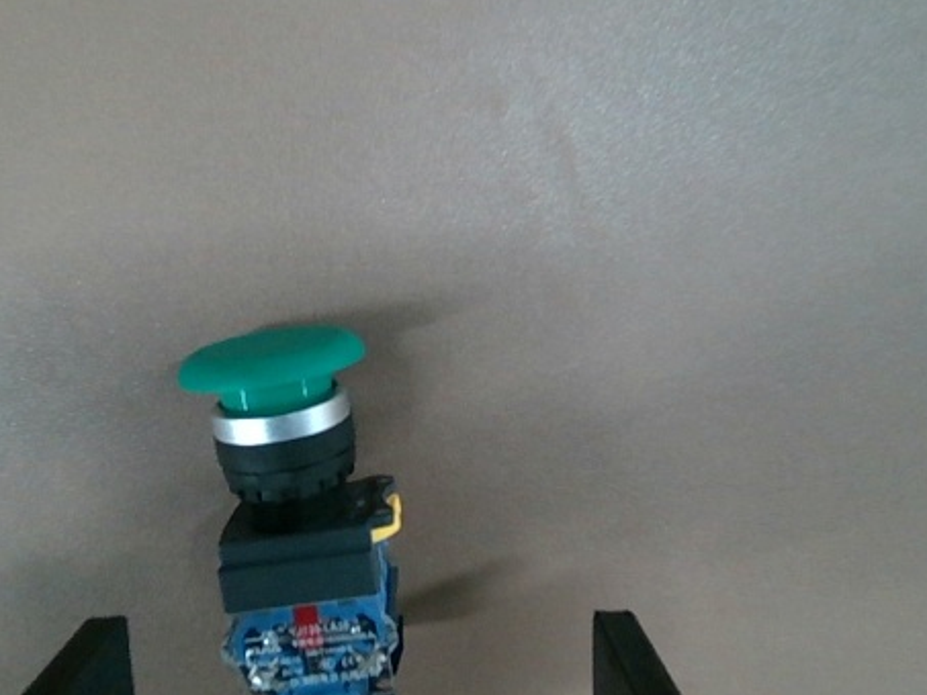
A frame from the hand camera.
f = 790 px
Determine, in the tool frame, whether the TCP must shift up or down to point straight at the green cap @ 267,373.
up
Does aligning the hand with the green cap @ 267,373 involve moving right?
no
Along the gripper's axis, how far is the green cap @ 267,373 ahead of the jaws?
0.005 m
